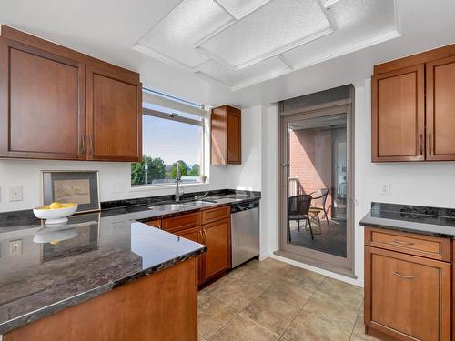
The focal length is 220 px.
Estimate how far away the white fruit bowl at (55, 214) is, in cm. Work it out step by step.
Edges: (32, 211), (77, 209)
Real size ≈ 33.0 cm
Size in pixels = √((77 − 32)² + (211 − 209)²) = 45 px
Depth = focal length × real size ÷ size in pixels = 220 × 33.0 ÷ 45 = 161.3 cm
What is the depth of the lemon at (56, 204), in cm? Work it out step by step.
Edges: (49, 206), (62, 204)
Real size ≈ 10.0 cm
Size in pixels = √((62 − 49)² + (206 − 204)²) = 13 px
Depth = focal length × real size ÷ size in pixels = 220 × 10.0 ÷ 13 = 169.2 cm
